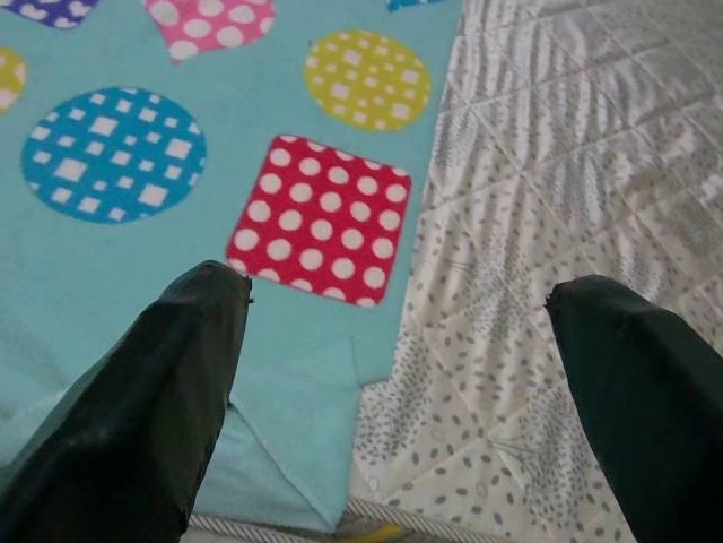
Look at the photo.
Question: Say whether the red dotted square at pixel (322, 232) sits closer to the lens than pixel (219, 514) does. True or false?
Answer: False.

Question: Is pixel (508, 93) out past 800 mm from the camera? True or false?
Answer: False.

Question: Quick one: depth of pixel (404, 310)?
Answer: 387 mm.

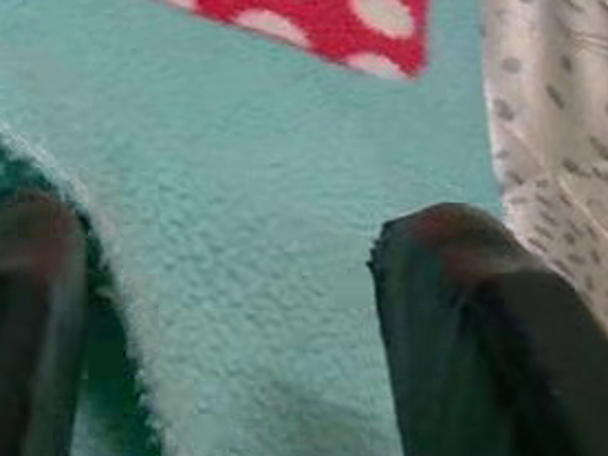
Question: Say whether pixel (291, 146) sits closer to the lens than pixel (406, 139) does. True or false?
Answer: True.

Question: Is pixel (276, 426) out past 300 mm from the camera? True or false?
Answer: False.

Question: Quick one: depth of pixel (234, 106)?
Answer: 186 mm.

